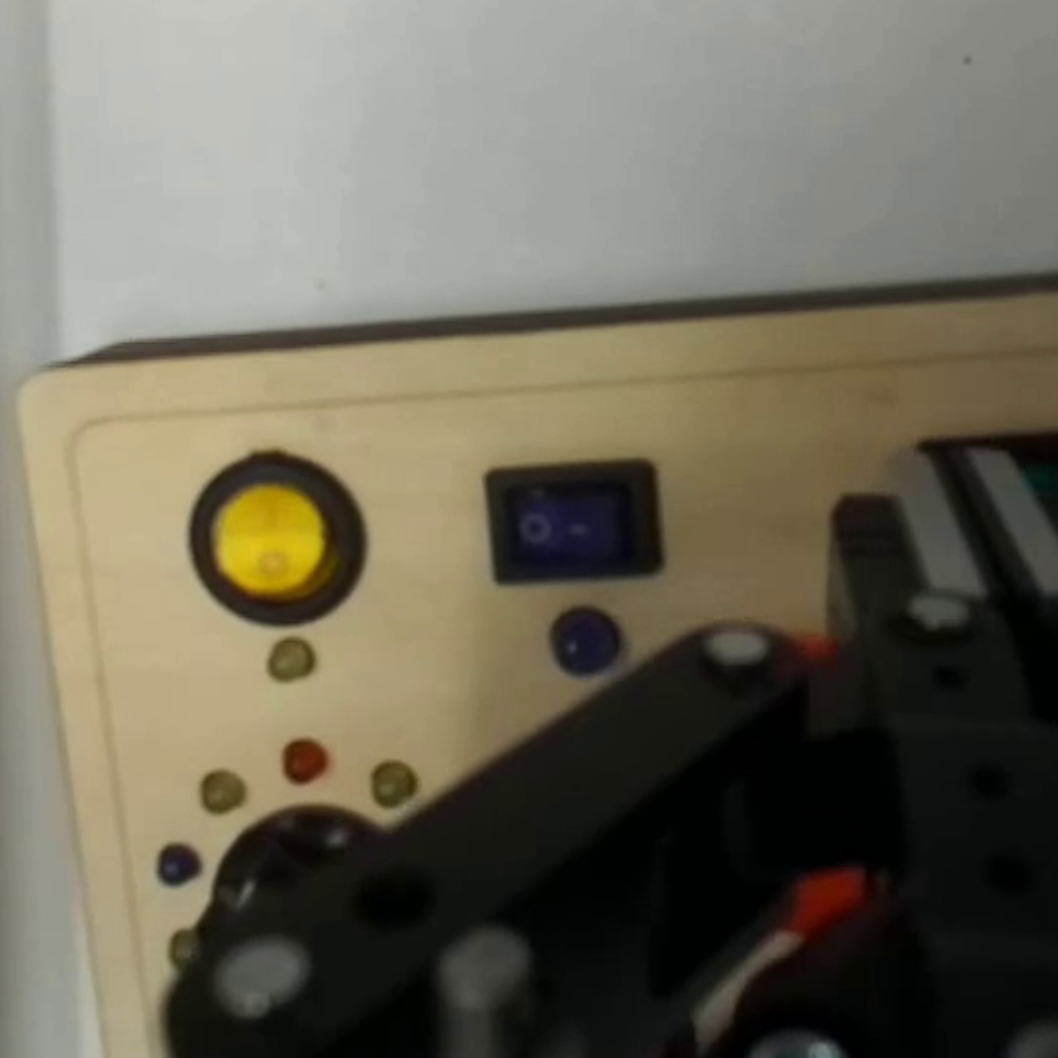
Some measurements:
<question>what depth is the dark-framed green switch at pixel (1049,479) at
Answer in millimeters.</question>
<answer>169 mm.</answer>
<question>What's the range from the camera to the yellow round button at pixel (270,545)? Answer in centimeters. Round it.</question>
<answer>18 cm.</answer>
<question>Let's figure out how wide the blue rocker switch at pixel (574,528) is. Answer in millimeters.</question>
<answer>14 mm.</answer>
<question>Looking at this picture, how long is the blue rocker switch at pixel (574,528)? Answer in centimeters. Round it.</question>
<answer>2 cm.</answer>
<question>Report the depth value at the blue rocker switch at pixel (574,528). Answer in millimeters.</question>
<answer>173 mm.</answer>
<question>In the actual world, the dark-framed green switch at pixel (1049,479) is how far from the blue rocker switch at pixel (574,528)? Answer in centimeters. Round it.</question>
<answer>6 cm.</answer>
